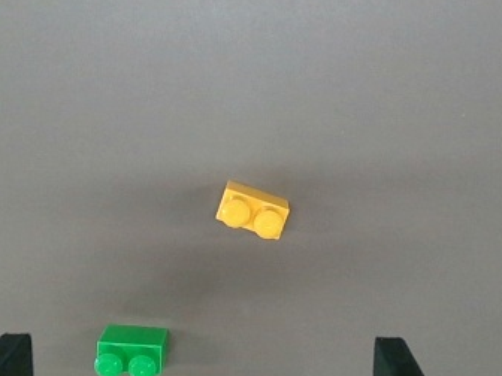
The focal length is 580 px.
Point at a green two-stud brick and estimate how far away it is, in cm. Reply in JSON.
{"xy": [136, 349], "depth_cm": 54.7}
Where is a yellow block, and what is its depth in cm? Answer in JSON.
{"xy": [248, 208], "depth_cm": 52.0}
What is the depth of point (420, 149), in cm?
56.1
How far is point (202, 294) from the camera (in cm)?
58.0
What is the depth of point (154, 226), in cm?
57.1
